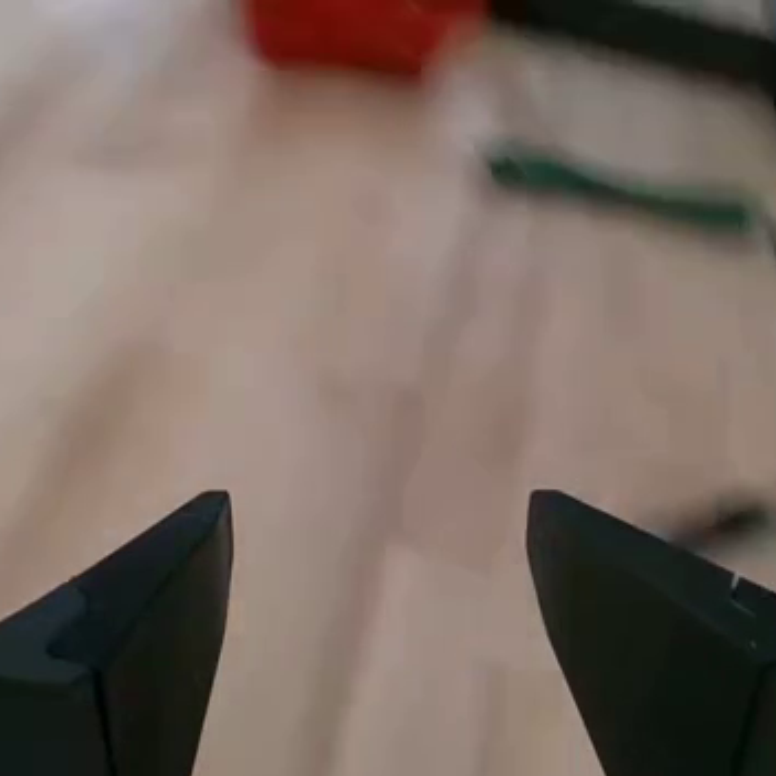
In image space from the wrist cam, does the gripper go up or down toward the red basket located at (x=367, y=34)? Answer in a sentence.
The gripper, to aim squarely at the red basket, must move in the image up.
Along the gripper's axis, how far is the red basket ahead of the jaws in mm? Roughly is fine. Answer in a sentence.
Ignoring sideways offset, the red basket is ahead of the fingertips along the gripper's axis by 403mm.
